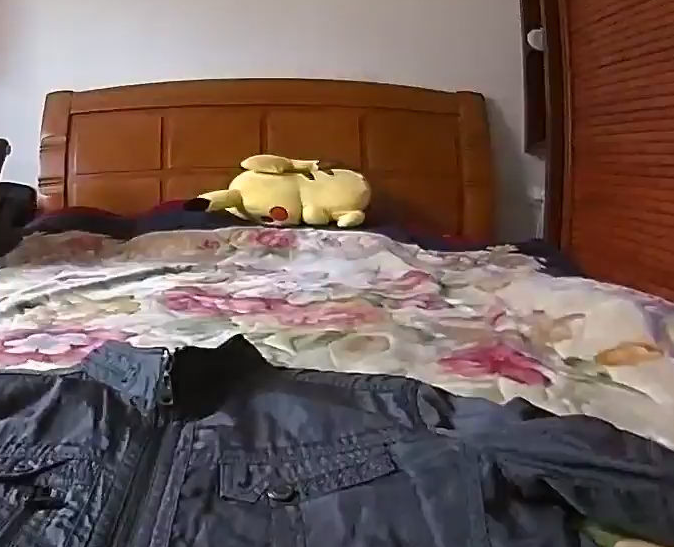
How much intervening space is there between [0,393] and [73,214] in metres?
1.47

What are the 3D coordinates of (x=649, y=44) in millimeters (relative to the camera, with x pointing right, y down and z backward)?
(707, -534, -1223)

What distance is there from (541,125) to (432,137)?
1.206ft

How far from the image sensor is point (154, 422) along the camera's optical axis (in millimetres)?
362

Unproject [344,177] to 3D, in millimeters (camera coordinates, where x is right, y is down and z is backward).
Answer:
(27, -272, -1788)

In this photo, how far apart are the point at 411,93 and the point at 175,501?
1.91 meters

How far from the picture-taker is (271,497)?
287 millimetres

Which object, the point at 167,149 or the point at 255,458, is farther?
the point at 167,149

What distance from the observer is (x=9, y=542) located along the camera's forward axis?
0.22 meters

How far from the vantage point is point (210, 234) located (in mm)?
1616

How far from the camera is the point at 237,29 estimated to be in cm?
199.3

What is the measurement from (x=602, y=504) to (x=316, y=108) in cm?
182.5

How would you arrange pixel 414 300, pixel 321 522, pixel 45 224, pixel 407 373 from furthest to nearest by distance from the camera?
1. pixel 45 224
2. pixel 414 300
3. pixel 407 373
4. pixel 321 522

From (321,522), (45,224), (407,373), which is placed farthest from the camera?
(45,224)

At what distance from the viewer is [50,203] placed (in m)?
1.87

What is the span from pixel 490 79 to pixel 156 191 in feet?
3.85

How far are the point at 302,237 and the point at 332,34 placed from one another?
0.81 meters

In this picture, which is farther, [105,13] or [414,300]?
[105,13]

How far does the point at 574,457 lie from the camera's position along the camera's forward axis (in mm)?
303

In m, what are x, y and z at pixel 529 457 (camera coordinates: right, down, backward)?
(0.102, 0.088, -0.307)

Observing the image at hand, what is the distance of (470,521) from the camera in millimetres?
265

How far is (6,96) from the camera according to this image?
1.94m

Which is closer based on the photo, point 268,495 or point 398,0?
point 268,495
